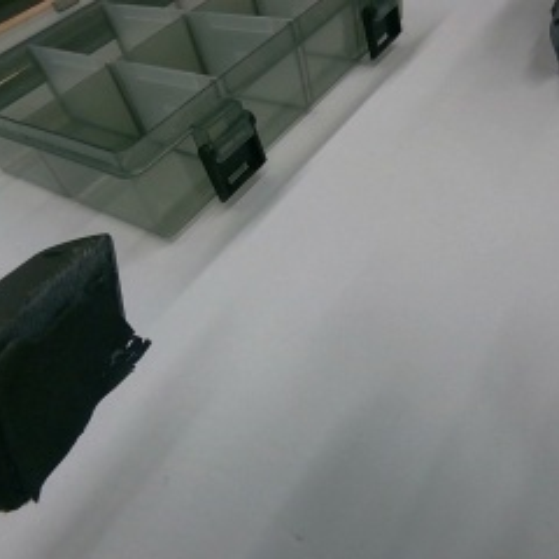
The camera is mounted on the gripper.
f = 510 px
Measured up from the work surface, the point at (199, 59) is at two centimetres.
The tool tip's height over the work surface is five centimetres.
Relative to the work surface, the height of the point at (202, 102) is four centimetres.
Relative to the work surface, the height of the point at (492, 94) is zero centimetres.
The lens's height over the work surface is thirteen centimetres.
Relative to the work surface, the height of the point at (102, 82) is four centimetres.
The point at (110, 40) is three centimetres above the work surface.
